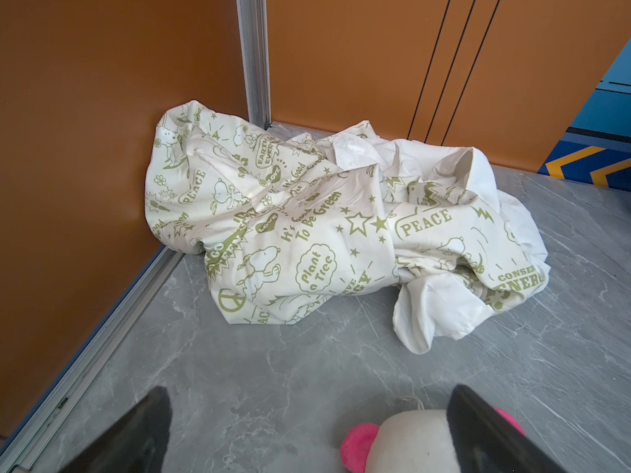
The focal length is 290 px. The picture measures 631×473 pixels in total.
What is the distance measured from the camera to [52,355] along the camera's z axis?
0.302 m

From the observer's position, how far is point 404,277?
29.0 cm

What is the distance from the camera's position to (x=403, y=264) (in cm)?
27.6

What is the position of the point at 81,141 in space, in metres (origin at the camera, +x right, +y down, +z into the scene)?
(-0.238, -0.091, 0.290)

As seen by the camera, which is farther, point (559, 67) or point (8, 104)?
point (559, 67)

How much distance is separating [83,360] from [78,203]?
168mm

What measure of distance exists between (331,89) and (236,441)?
594 mm

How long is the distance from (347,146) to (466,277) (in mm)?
269

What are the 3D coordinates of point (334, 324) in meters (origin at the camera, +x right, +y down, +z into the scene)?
(0.023, 0.098, 0.337)

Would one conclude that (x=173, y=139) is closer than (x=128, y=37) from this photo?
No

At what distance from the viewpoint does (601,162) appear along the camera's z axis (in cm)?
56.4

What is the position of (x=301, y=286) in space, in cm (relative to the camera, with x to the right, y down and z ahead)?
(-1.4, 4.7, 28.0)

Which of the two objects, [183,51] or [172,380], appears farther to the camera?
[183,51]

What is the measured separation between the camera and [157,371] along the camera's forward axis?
293mm

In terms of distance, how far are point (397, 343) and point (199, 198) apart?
0.963 feet

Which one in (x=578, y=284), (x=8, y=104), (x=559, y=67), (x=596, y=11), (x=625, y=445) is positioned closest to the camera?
(x=8, y=104)

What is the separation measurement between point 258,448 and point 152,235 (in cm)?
30.1

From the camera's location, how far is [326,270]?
278 millimetres

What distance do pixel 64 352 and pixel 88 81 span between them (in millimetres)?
274

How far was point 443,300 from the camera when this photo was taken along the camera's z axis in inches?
10.21

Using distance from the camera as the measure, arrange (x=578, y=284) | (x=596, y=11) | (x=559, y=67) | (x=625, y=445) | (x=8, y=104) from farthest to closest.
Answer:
(x=559, y=67)
(x=596, y=11)
(x=578, y=284)
(x=625, y=445)
(x=8, y=104)

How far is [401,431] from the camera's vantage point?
21.9 centimetres

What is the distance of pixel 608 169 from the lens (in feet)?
1.869
